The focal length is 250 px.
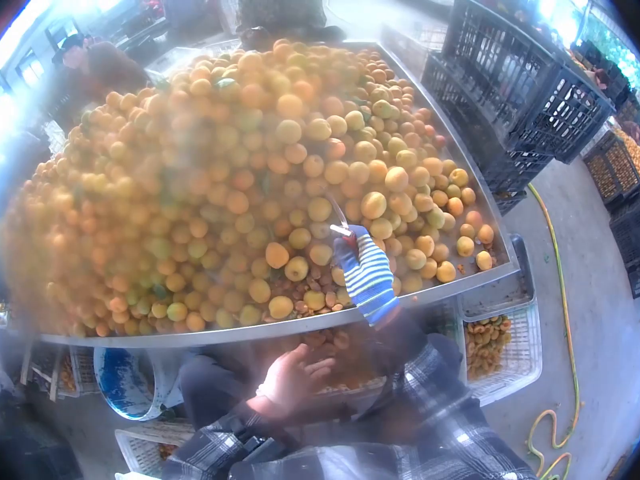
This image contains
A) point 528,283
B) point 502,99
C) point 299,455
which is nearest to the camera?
point 299,455

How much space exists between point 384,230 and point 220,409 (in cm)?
43.8

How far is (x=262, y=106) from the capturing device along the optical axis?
16.49 inches

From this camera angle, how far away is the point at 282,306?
43.7 cm

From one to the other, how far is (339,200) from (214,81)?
37.6 centimetres

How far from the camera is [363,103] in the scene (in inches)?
21.32

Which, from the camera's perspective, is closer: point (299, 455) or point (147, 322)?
point (299, 455)

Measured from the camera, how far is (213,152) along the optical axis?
1.433 feet

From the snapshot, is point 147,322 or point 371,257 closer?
point 371,257

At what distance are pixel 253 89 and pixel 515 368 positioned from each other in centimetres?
114.4

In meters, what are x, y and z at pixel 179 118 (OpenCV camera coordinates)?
(-0.297, -0.261, 0.414)

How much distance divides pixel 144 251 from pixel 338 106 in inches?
21.30

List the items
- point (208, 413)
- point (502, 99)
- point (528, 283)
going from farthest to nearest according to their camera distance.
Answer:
point (528, 283)
point (502, 99)
point (208, 413)

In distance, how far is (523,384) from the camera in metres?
0.469

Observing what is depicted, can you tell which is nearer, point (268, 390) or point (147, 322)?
point (268, 390)

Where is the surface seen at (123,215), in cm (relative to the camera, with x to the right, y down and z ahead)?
(-46.4, -6.3, 44.4)

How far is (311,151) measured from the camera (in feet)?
1.450

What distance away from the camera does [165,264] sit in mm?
464

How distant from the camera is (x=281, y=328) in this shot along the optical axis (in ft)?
1.333

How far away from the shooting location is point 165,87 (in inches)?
15.28

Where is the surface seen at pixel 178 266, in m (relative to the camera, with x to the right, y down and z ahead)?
(-0.310, 0.055, 0.472)

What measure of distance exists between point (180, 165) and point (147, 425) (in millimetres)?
922

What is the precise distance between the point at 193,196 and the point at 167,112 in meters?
0.207
